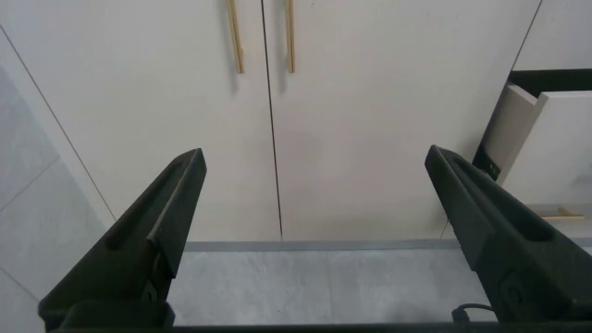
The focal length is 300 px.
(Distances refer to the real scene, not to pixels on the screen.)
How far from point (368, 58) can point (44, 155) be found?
23.33 inches

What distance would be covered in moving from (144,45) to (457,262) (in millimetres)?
863

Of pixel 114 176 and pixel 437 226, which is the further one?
pixel 437 226

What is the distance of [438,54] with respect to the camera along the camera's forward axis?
0.46 meters

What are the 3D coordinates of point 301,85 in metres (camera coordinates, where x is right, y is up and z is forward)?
(0.012, 0.133, 0.489)

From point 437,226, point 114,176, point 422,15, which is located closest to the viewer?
point 422,15

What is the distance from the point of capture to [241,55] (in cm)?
44.0

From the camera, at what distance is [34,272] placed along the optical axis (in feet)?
1.74

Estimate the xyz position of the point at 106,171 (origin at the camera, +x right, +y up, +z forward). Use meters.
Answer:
(-0.372, -0.009, 0.595)

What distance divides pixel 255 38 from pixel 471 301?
0.77 metres

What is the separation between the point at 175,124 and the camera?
529 mm

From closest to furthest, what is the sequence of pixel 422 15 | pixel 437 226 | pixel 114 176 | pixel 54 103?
1. pixel 422 15
2. pixel 54 103
3. pixel 114 176
4. pixel 437 226

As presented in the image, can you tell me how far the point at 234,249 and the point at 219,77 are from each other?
0.50m

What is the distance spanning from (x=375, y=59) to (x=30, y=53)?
0.53m

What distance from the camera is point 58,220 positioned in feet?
1.89

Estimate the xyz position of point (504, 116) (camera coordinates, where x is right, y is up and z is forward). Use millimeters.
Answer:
(368, 88, 515)

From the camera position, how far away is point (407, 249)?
0.82m

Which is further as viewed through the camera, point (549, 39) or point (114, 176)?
point (114, 176)

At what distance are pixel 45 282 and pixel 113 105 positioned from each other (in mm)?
358

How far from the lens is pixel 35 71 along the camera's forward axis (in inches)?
18.54

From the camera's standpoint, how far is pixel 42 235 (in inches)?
21.41

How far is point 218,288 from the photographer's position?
75.9 cm

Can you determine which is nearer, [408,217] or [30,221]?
[30,221]
